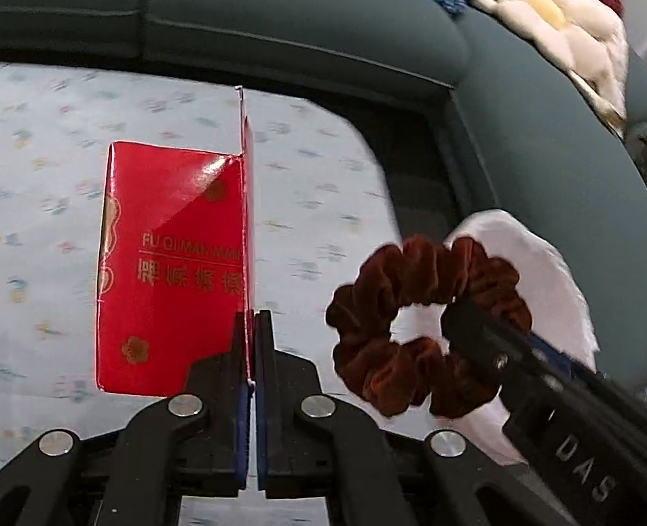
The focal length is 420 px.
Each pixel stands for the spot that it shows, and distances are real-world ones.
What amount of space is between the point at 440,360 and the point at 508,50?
3.375ft

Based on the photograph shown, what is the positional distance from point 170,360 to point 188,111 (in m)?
0.293

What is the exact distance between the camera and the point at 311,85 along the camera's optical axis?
83.6 cm

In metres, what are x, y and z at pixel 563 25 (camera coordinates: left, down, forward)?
(-0.817, -0.715, 1.026)

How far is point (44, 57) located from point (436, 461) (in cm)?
93.8

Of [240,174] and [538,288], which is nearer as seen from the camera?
[240,174]

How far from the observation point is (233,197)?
137 millimetres

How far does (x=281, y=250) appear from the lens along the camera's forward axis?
0.323 metres

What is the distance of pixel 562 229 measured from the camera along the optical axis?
0.647 m

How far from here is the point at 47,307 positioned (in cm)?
22.8

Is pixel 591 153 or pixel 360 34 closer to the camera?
pixel 360 34

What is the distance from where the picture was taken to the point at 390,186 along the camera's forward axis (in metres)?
1.081

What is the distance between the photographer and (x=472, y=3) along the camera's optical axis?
994mm

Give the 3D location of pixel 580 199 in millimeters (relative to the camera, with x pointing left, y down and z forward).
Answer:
(-506, -104, 694)

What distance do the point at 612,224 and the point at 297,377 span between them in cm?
87.2

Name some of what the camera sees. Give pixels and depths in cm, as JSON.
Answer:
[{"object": "red envelope", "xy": [170, 277], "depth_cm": 12.4}]

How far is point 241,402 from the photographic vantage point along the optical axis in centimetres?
8.8

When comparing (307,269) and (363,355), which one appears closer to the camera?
(363,355)
